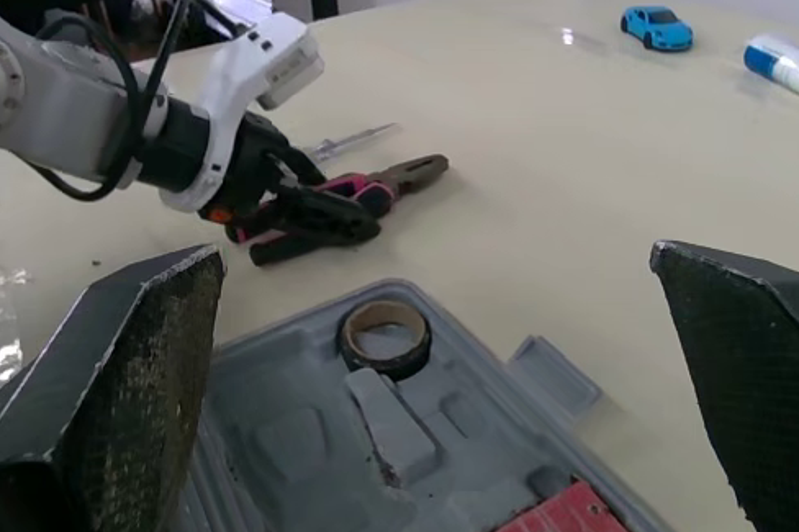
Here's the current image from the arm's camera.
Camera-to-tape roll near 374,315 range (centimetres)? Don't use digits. Thirty centimetres
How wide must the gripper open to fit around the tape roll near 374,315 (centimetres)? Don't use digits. Four centimetres
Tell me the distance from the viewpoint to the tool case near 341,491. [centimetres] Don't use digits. Twenty-three centimetres
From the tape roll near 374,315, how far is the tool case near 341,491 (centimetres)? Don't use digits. Nine centimetres
